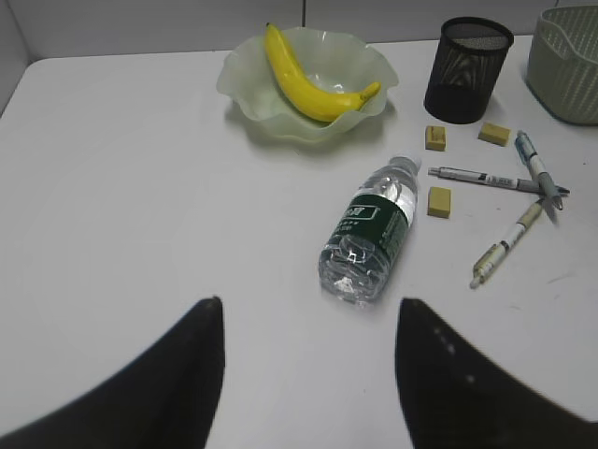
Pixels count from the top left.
the bottle at x=358, y=256 left-right relation to gripper: right
the bottle at x=358, y=256 depth along approach from fingertips: 236 millimetres
